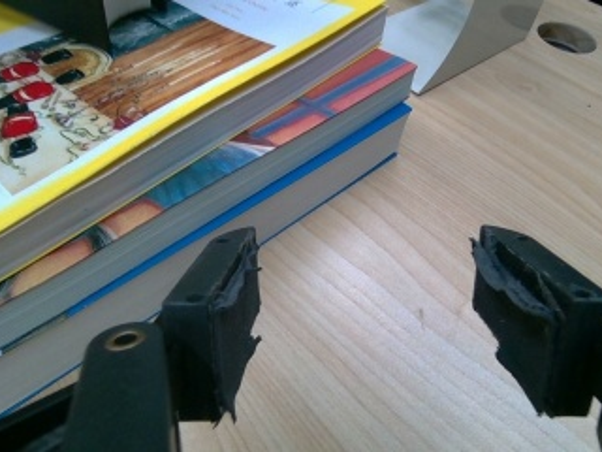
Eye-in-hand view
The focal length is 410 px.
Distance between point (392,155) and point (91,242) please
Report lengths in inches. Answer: 6.3 in
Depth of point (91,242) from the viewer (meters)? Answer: 0.136 m
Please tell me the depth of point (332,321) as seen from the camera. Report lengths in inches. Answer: 6.9 in
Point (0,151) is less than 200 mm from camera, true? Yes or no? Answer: yes
